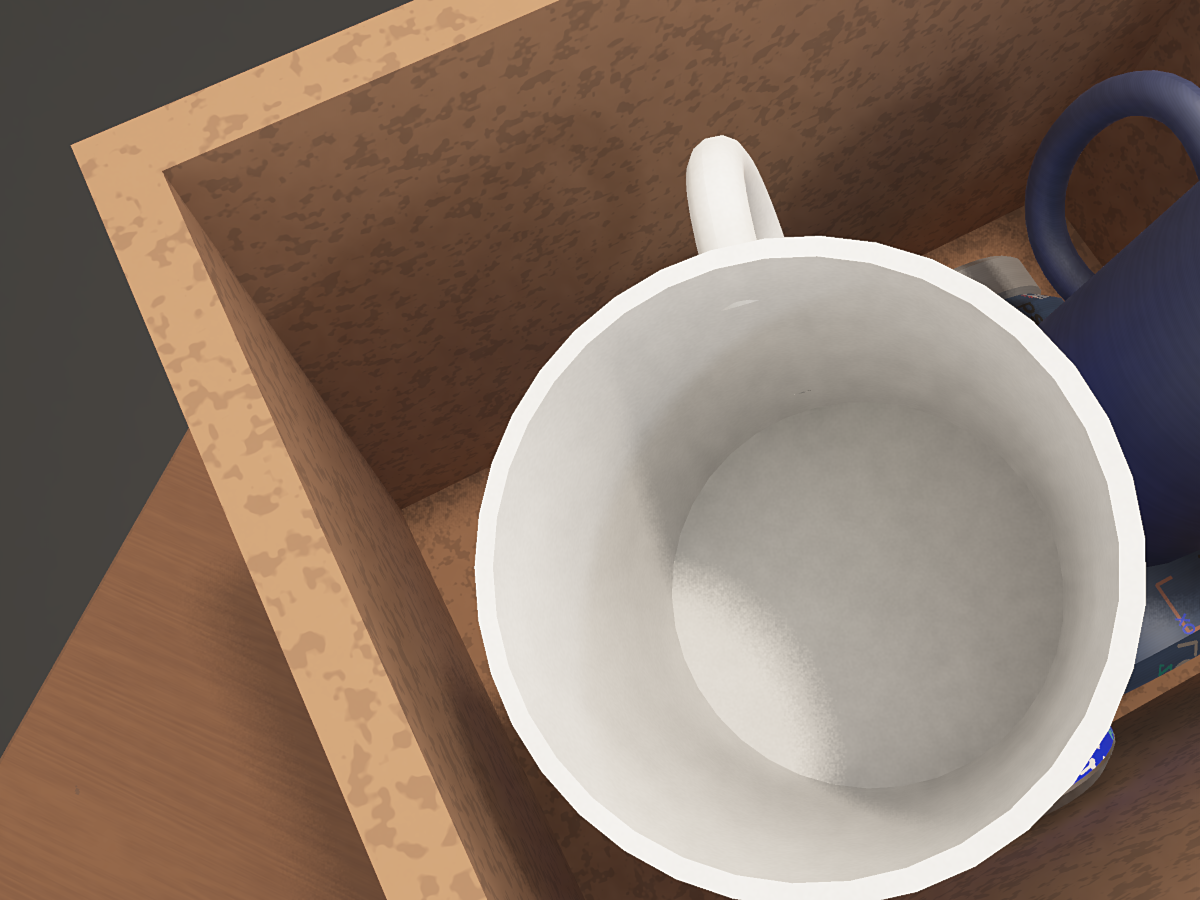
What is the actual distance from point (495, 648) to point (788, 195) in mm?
196

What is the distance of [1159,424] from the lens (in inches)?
9.38

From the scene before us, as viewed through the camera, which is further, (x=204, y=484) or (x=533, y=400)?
(x=204, y=484)

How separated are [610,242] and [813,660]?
0.388 feet

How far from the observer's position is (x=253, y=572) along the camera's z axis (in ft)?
0.54

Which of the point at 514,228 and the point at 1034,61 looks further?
the point at 1034,61

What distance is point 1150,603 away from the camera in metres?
0.29

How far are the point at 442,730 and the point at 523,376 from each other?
0.16m

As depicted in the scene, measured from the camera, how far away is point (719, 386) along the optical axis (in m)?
0.22

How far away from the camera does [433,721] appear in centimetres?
18.7

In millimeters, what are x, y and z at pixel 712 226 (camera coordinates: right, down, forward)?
(18, -36, 177)

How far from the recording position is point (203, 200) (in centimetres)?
19.8

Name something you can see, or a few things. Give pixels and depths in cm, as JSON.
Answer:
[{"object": "mug", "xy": [1133, 306], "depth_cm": 23.8}]

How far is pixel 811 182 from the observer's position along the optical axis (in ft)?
1.03

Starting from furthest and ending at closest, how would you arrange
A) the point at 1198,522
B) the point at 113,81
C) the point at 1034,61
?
the point at 113,81 → the point at 1034,61 → the point at 1198,522

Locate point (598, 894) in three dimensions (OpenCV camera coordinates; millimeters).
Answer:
(0, 142, 352)

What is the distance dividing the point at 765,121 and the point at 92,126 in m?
1.26

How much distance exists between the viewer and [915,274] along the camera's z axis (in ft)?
0.50
